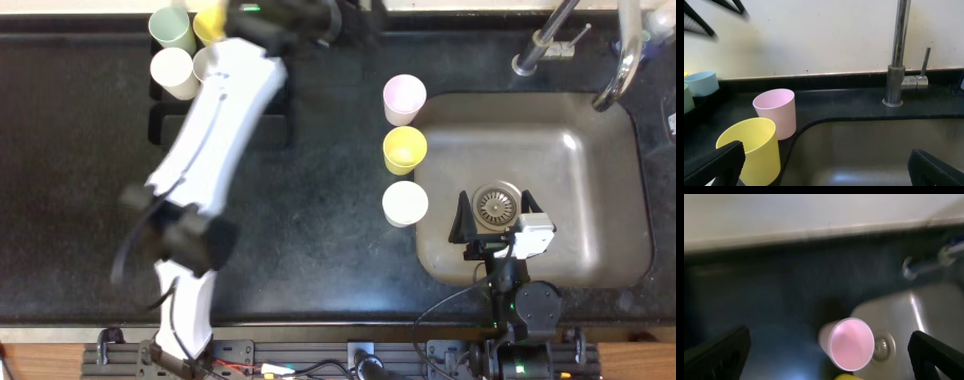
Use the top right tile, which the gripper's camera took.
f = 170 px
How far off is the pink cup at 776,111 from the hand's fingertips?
approximately 213 mm

